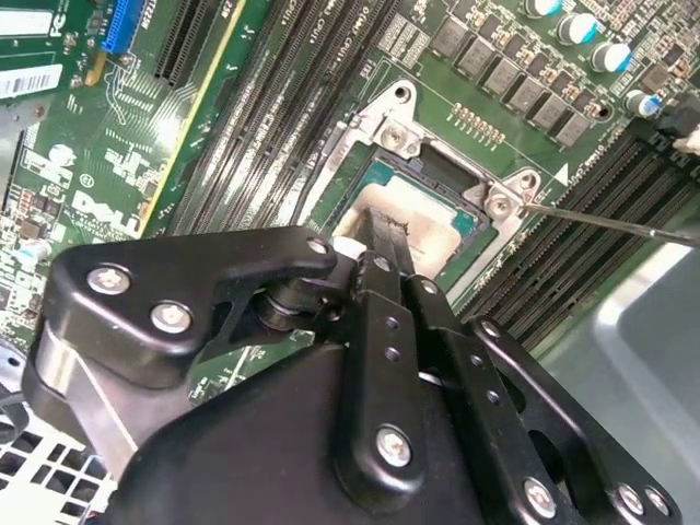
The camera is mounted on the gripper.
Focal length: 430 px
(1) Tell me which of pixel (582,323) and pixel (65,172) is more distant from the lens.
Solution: pixel (582,323)
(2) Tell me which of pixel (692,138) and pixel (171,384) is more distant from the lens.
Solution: pixel (692,138)
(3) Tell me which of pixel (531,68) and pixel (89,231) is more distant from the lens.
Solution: pixel (89,231)
